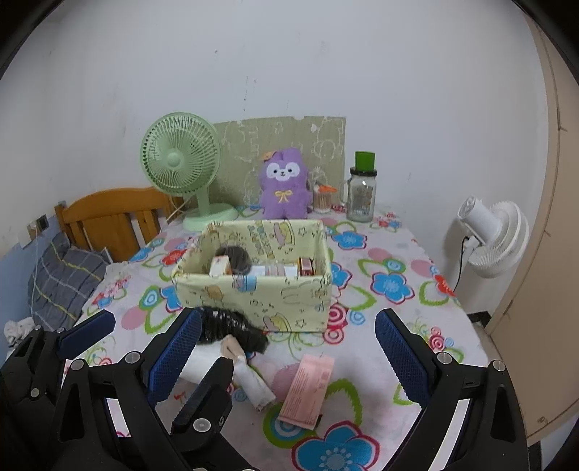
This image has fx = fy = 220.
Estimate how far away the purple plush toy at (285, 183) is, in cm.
60.4
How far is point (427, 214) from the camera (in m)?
0.692
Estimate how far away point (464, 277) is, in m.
0.828
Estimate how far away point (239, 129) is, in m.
0.610
